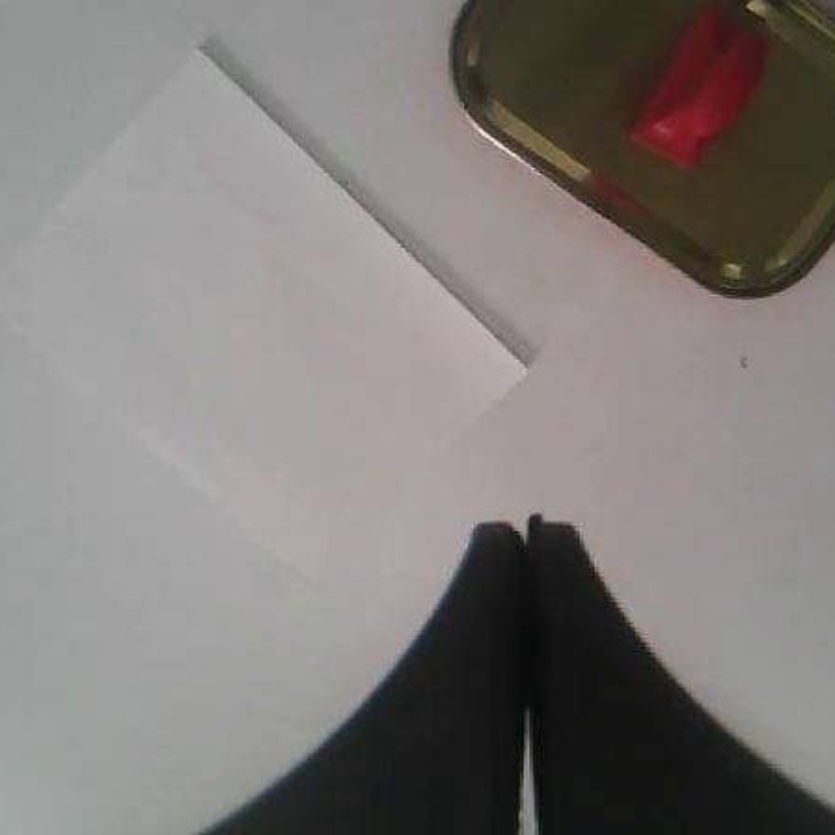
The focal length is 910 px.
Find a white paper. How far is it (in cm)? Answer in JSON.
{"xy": [205, 284], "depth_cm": 29.3}
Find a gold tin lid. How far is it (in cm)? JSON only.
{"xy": [571, 28], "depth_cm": 27.9}
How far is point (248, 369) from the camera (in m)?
0.299
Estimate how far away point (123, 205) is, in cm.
28.8
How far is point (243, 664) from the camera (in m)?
0.320
